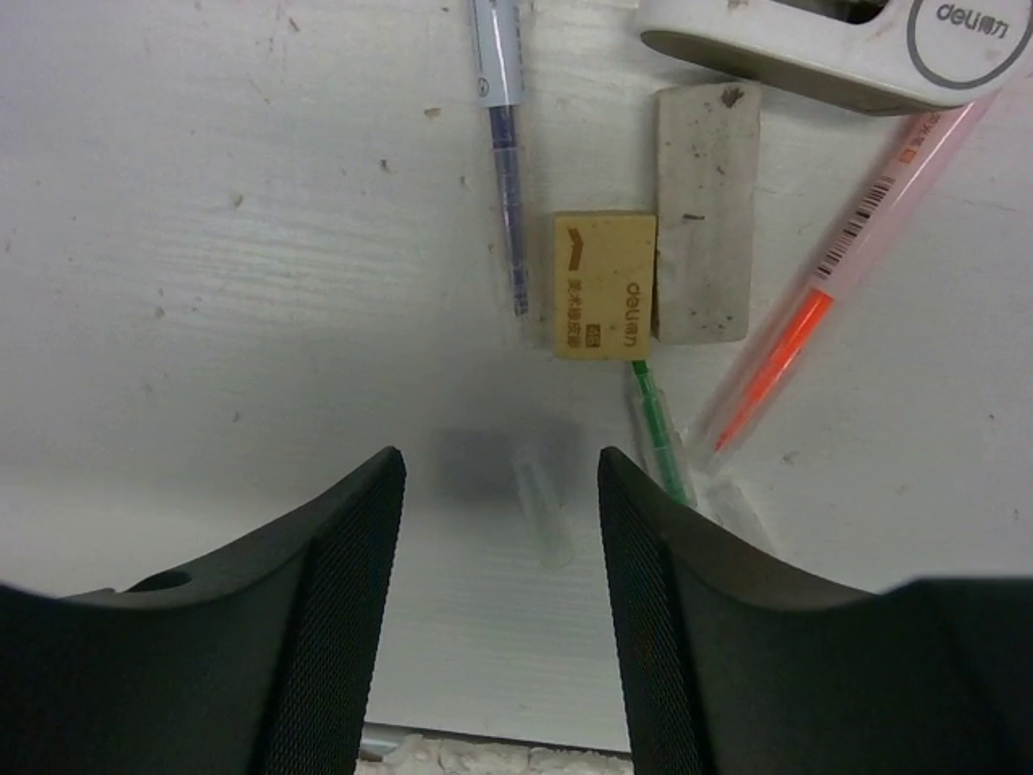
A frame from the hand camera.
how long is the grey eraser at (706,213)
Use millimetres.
My estimate is 53 millimetres.
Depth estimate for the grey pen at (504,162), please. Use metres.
I'd estimate 0.137 metres.
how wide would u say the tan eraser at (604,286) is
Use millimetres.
22 millimetres
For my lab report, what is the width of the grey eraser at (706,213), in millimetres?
Close to 21 millimetres.
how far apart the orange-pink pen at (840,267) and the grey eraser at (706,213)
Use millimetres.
Close to 34 millimetres.
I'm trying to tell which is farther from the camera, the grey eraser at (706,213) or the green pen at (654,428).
The green pen sits farther back.
